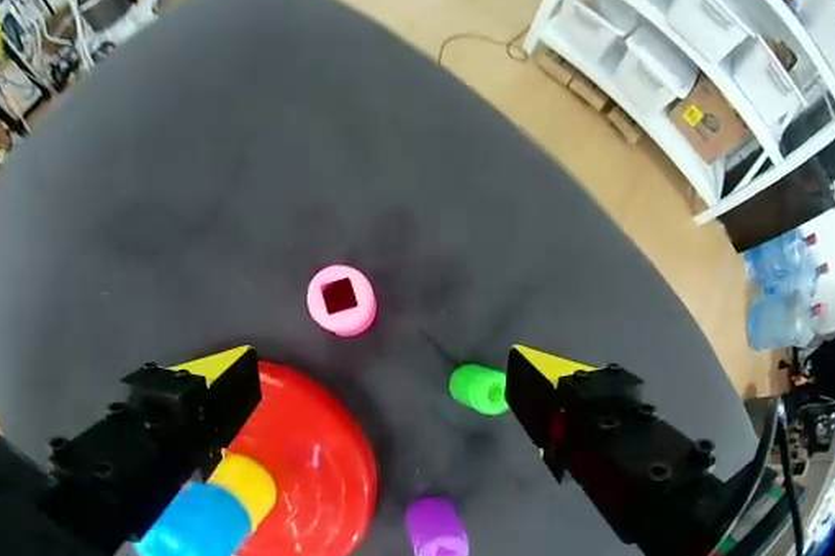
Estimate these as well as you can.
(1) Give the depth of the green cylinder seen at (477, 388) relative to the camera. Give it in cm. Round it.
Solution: roughly 17 cm
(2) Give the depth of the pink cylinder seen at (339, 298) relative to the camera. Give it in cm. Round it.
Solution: roughly 18 cm
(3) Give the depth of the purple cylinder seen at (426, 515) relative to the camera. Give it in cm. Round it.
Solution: roughly 16 cm
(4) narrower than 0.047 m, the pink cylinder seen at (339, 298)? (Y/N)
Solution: Y
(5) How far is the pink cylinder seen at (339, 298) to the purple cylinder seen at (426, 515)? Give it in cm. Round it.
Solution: roughly 16 cm
